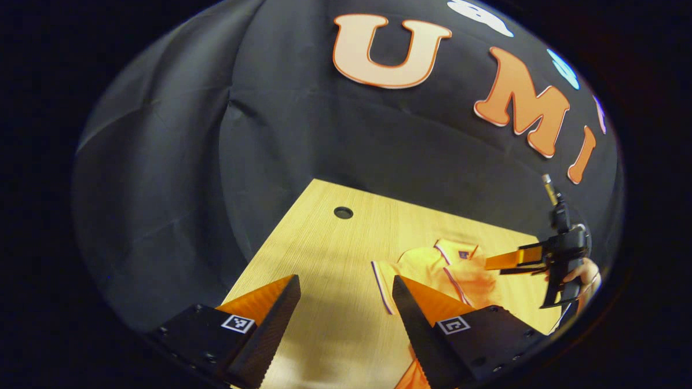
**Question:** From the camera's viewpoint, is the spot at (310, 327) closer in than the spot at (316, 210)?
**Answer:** Yes

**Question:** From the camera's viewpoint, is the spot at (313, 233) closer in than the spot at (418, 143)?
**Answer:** Yes

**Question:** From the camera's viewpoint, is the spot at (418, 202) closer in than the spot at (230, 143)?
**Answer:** No

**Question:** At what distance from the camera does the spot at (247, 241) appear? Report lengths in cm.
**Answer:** Approx. 69.3 cm

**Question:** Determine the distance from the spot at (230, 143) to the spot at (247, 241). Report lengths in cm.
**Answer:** Approx. 46.6 cm

